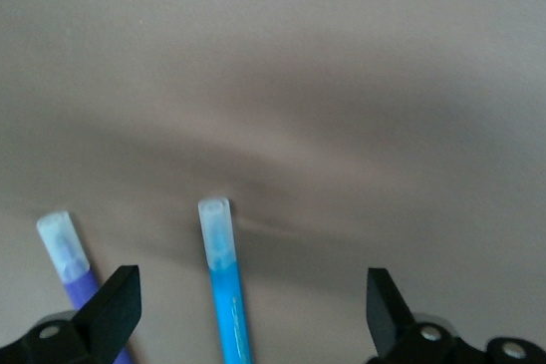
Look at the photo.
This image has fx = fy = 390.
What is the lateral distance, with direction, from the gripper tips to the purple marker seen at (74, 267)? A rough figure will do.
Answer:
4 in left
